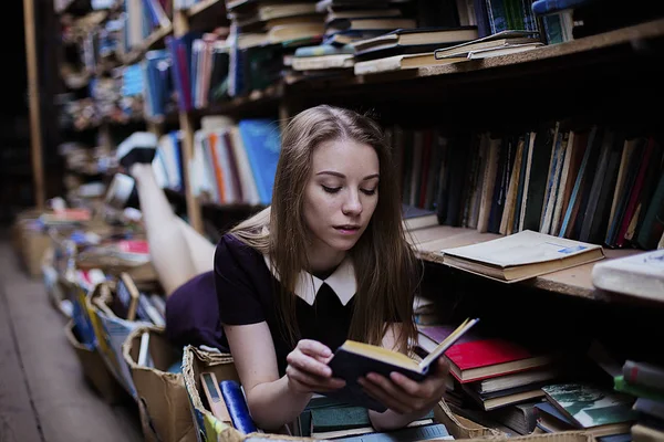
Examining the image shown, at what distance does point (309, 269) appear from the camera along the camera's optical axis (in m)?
1.21

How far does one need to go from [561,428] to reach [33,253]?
11.2 ft

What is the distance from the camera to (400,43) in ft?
4.52

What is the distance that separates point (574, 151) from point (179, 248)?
4.17 ft

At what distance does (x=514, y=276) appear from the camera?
107 centimetres

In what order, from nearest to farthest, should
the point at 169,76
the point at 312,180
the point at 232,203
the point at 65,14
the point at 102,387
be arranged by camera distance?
the point at 312,180
the point at 102,387
the point at 232,203
the point at 169,76
the point at 65,14

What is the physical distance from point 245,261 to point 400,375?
424 millimetres

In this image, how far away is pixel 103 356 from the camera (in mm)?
1910

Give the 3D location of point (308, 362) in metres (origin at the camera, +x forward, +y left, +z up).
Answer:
(0.92, 0.03, -0.20)

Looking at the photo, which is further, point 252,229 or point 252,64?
point 252,64

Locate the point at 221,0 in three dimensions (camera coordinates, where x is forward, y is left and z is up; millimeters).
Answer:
(2314, 389, 781)

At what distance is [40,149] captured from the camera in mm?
5305

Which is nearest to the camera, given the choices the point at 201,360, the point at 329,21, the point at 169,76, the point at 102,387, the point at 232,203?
the point at 201,360

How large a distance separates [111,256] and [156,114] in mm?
956

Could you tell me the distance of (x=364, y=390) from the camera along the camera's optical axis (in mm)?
926

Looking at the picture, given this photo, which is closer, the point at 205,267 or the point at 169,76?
the point at 205,267

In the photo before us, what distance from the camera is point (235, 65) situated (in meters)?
2.10

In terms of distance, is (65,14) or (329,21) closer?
(329,21)

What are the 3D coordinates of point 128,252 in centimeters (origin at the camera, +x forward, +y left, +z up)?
(266, 82, -13)

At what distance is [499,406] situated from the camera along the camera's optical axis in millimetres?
1219

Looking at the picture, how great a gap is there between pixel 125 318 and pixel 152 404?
0.61 m

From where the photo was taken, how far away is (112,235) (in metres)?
3.23

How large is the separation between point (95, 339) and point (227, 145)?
2.60 feet
